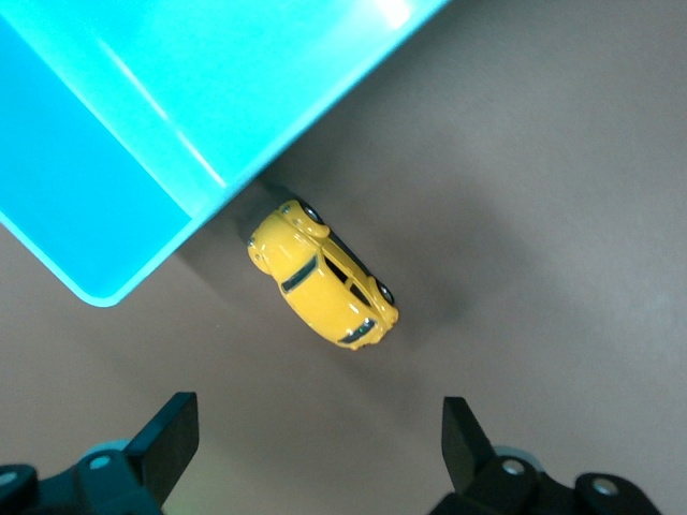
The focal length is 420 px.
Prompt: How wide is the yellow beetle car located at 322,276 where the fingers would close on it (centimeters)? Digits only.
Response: 4.9

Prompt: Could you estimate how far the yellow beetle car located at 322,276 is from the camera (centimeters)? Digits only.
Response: 24.4

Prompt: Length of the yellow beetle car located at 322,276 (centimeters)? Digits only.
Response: 10.4

